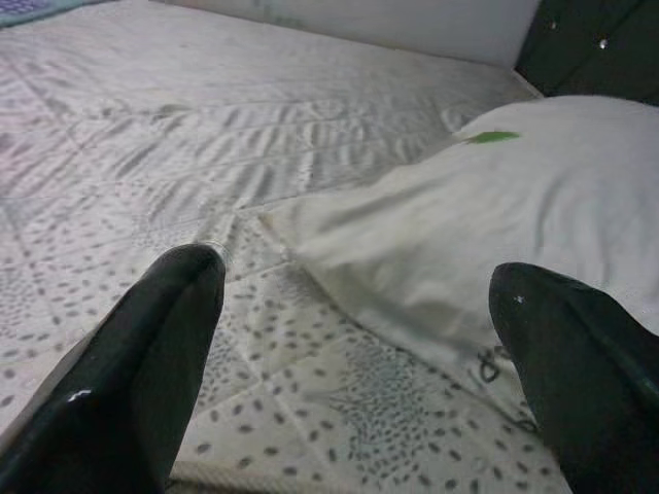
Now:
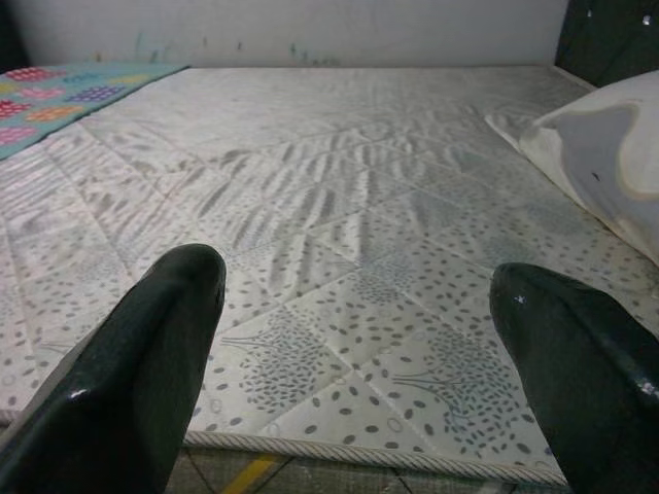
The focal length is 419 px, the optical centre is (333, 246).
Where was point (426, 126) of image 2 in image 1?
[382, 111]
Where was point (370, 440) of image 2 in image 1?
[267, 464]
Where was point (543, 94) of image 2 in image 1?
[499, 97]
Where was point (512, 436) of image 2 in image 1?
[415, 467]
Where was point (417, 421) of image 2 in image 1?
[321, 445]
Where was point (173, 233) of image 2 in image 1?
[81, 194]
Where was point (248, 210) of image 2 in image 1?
[175, 178]
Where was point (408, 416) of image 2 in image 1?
[312, 438]
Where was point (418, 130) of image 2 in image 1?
[373, 114]
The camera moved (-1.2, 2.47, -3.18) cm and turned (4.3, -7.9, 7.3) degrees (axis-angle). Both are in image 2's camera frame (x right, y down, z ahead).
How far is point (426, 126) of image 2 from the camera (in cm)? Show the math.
In image 1: (382, 111)
Lens distortion: small
Corrected for the turn = (382, 111) rotated by (-4.3, 7.9, -7.3) degrees = (424, 133)
Shift in y = 133 - 126 = 7 px, too small to triangulate
Estimated depth ≈ 84.6 cm
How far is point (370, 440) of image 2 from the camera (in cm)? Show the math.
In image 1: (267, 464)
Lens distortion: small
Corrected for the turn = (267, 464) rotated by (-4.3, 7.9, -7.3) degrees = (355, 507)
Shift in y = 507 - 440 = 67 px
Pixels from centre = 507 - 246 = 261 px
Depth = (focal length · move down - pixels from centre · move ahead) / shift = (419 · 2.47 - 261 · (-3.18)) / 67 = (1034.93 - (-829.98)) / 67 = 1864.91 / 67 = 27.8 cm
